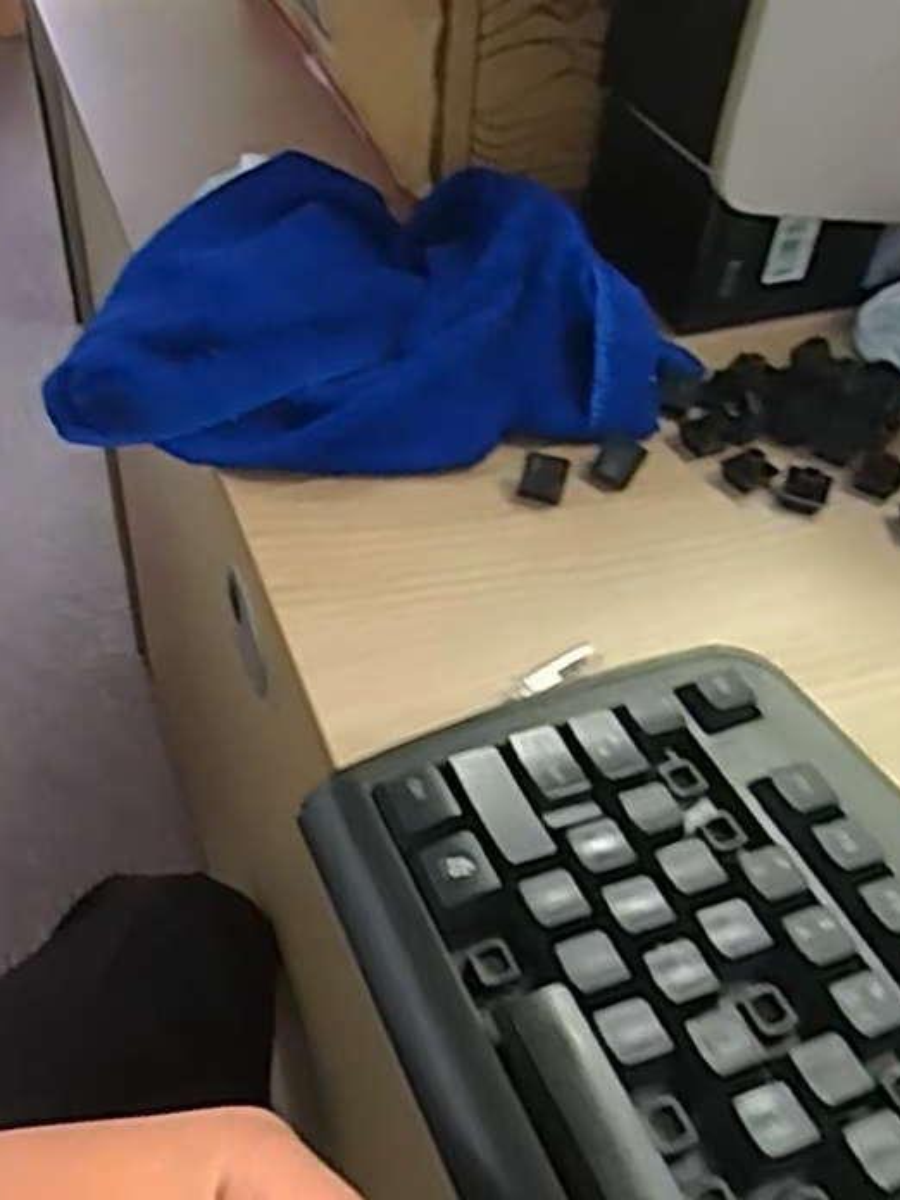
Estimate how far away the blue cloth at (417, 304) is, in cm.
47.8
